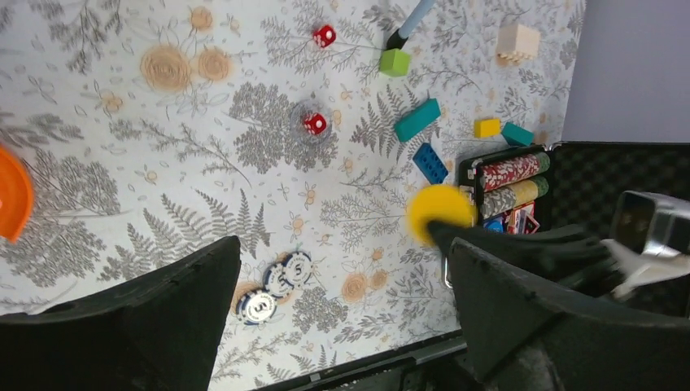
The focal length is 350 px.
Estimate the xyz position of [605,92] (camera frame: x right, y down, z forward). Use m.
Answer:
(0.505, -0.208, 0.675)

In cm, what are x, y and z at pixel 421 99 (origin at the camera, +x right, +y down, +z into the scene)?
(10.3, -13.6, 47.7)

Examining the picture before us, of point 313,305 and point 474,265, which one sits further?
point 313,305

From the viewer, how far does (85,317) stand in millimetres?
63

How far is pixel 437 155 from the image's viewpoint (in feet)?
1.622

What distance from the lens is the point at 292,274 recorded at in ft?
1.310

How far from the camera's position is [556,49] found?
0.647 meters

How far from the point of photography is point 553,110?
68.0cm

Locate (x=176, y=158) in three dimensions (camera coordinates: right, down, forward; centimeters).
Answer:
(-15.5, -3.7, 31.7)

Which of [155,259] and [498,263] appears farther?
[155,259]

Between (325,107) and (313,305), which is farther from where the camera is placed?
(313,305)

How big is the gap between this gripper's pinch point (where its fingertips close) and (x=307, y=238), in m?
0.267

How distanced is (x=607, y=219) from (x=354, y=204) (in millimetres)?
449

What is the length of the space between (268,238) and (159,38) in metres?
0.213

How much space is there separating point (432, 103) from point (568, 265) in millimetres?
292

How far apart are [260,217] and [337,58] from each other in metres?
0.196

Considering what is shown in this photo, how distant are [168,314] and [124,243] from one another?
10.35 inches

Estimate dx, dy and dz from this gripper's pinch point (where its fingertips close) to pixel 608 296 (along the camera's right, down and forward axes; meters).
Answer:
(0.178, 0.046, 0.083)

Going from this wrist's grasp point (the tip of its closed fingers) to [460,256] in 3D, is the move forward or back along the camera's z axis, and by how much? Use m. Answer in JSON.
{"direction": "back", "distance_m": 0.018}

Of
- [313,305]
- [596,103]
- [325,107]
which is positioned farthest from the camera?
[596,103]

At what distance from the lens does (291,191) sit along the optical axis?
1.278ft

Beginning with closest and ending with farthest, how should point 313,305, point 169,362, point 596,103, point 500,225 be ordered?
point 169,362 → point 313,305 → point 500,225 → point 596,103

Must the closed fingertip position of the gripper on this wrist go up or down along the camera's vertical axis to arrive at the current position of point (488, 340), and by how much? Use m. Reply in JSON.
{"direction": "down", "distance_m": 0.024}

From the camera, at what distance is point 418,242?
0.521 meters

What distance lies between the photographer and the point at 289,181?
0.386 metres

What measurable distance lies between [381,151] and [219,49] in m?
0.221

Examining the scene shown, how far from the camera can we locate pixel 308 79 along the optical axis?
0.378 m
